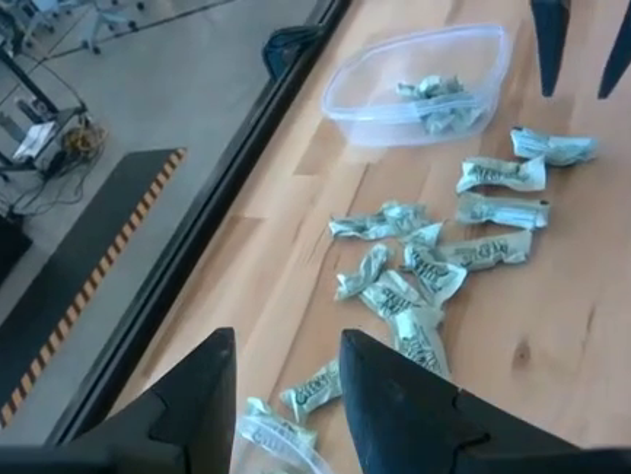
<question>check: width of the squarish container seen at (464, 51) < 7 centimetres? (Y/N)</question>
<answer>N</answer>
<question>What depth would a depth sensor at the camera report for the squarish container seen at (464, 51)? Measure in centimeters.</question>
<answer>41.7</answer>
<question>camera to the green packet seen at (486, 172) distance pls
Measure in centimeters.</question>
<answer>33.3</answer>
